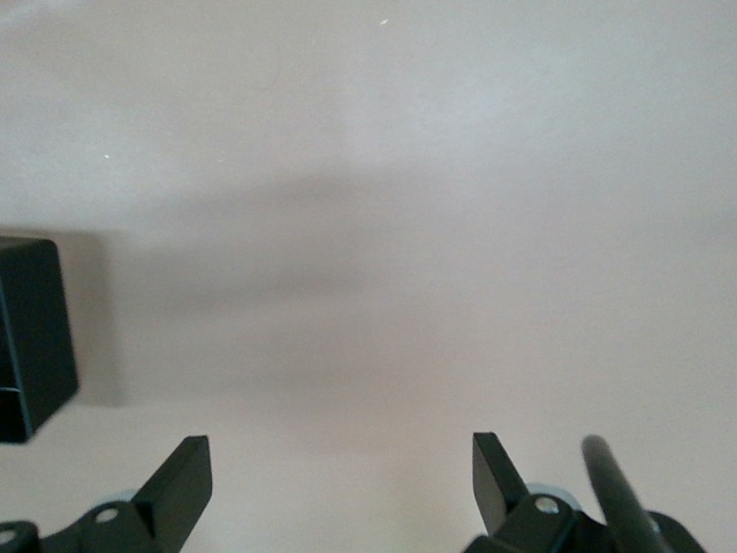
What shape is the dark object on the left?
Boxy, with straight edges
Compute the depth of the surface at (326, 108) in camera coordinates. Answer in inches. Digits only.
20.1
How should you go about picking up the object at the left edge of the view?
Move left, then grip its sides gently
If I'm looking through this camera, how far away is the surface at (86, 425), in inches? Digits only.
25.8
Work out how far the box near (28, 334) is from the camera's viewpoint. Answer in inches. Digits only.
20.3
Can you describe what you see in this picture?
I see a mostly bare, pale, slightly shiny surface with a dark, hollow, box-like object partly in view at the left edge and my black gripper fingers at the bottom.
In terms of depth, which comes first from the camera: the surface at (134, 273) or the surface at (694, 173)?
surface at (694, 173)
